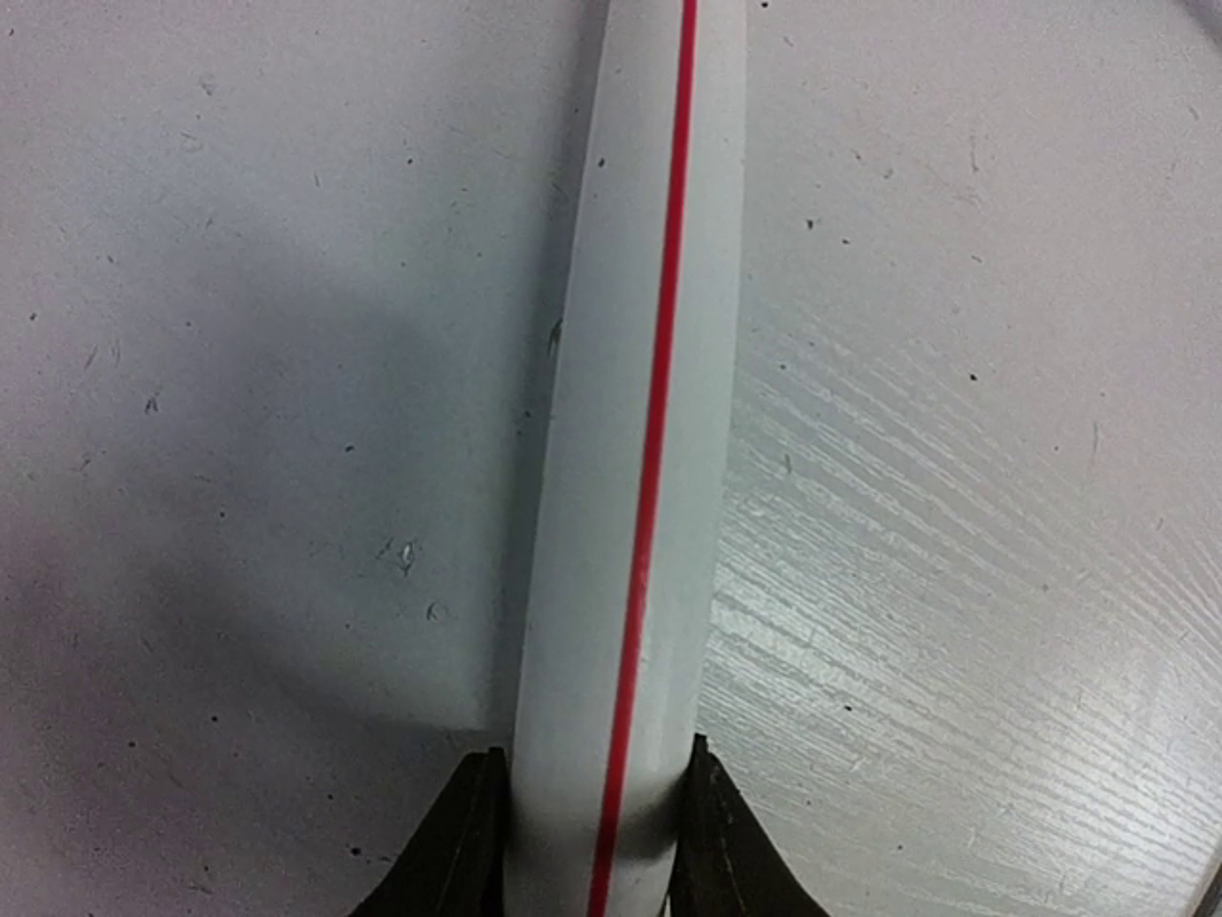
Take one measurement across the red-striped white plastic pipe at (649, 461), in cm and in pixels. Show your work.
Real size ≈ 2.6 cm
Edge pixels: (549, 450), (722, 469)
Size in the image = sqrt((722 - 549)^2 + (469 - 450)^2) = 174 px
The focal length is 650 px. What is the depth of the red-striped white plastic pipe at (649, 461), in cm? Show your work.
Distance = focal length * real size / size in the image = 650 * 2.6 / 174 = 9.7 cm
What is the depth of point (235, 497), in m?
0.096
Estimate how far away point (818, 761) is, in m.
0.099
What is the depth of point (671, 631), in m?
0.090
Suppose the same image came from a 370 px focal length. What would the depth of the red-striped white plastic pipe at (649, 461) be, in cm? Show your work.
Distance = focal length * real size / size in the image = 370 * 2.6 / 174 = 5.5 cm
